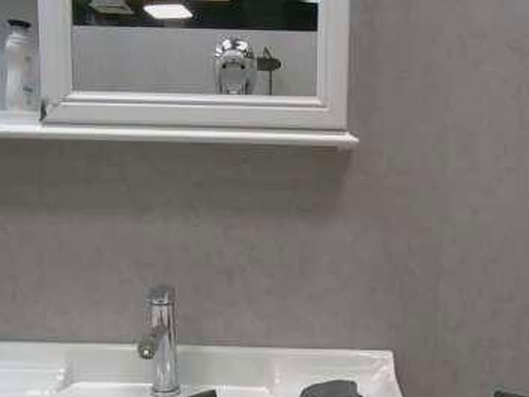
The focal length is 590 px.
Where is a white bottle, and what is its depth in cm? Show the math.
Location: (20, 45)
Edges: (19, 20), (22, 108)
Apparent size = √((22 - 19)² + (108 - 20)²) = 88 px
True size ≈ 14.1 cm
Depth = focal length · true size / apparent size = 590 · 14.1 / 88 = 94.5 cm
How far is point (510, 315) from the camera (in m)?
1.080
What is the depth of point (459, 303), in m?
1.077
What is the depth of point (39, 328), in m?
1.072
